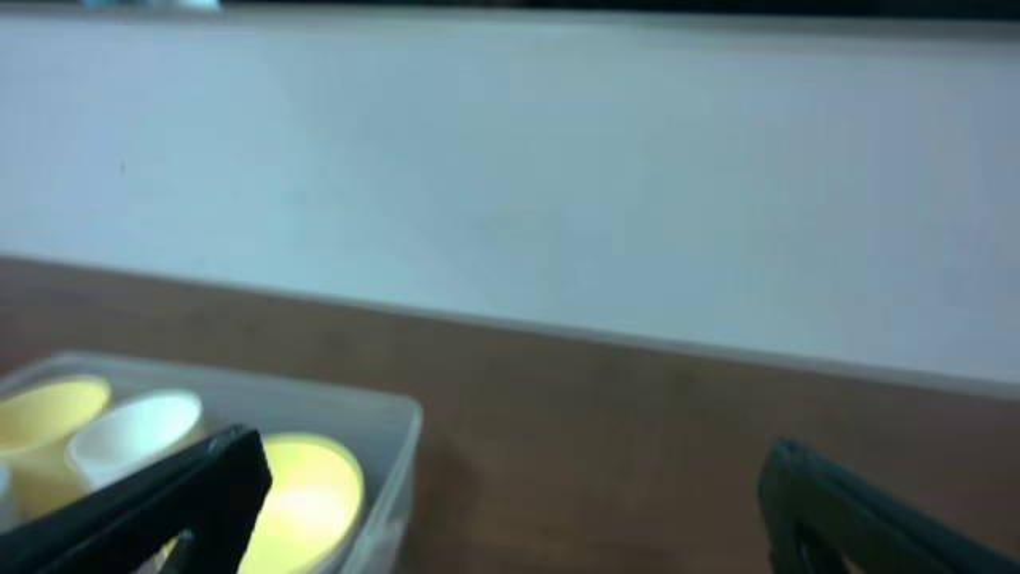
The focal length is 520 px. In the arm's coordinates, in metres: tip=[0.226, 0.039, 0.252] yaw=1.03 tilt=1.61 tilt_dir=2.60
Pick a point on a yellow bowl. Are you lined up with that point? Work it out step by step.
Yellow bowl: pixel (306, 523)
Spot straight below the gripper: below the image
Offset right in the image: about -0.138 m
Offset up in the image: about 0.189 m
Image right, in the arm's axes = (cos(yaw), sin(yaw)) = (cos(1.03), sin(1.03)) = (0.515, 0.857)
Image up, in the arm's axes = (-sin(yaw), cos(yaw)) = (-0.857, 0.515)
Move = offset right * image right + offset up * image up = -0.138 * (0.515, 0.857) + 0.189 * (-0.857, 0.515) = (-0.233, -0.021) m
Target = tip + move = (0.226, 0.039) + (-0.233, -0.021) = (-0.007, 0.018) m
Length of the move = sqrt((-0.233)^2 + (-0.021)^2) = 0.234 m
Lined up (within 0.02 m)? 0.234 >= 0.02, so no
